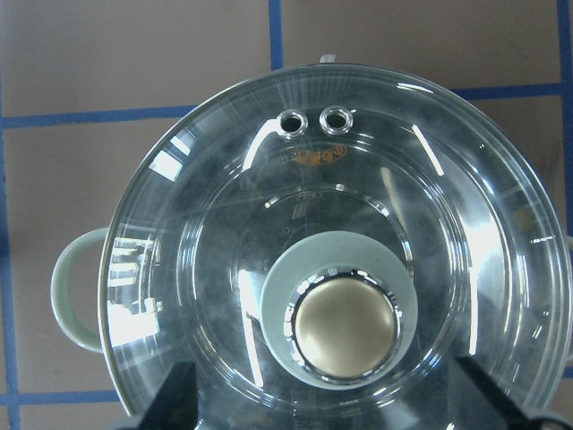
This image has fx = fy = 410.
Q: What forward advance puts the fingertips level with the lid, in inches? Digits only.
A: 0.8
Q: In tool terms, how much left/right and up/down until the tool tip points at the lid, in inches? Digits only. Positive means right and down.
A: (0.3, -2.0)
